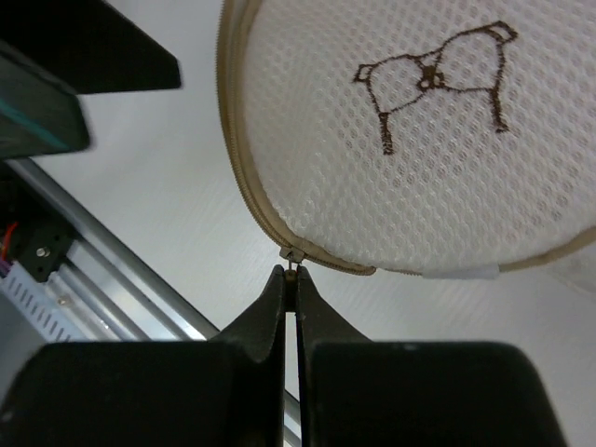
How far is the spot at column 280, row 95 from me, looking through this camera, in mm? 137 mm.
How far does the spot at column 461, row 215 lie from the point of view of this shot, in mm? 119 mm.
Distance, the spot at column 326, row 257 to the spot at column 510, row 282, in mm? 174 mm.
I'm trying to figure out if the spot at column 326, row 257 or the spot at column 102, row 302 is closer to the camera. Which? The spot at column 326, row 257.
